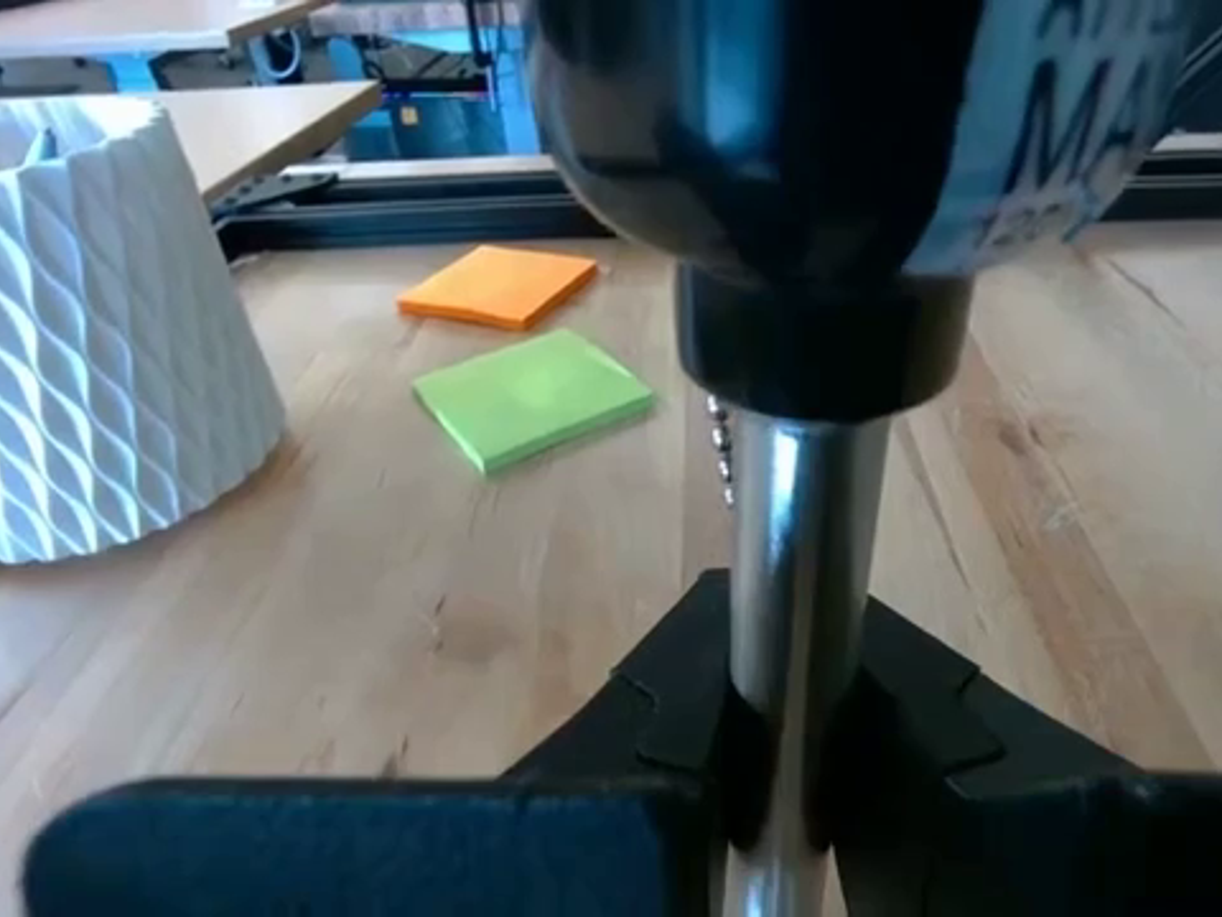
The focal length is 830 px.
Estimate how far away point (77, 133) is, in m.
0.273
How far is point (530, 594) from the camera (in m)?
0.254
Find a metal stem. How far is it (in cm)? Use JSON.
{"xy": [808, 462], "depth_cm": 6.0}
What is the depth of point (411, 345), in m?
0.379
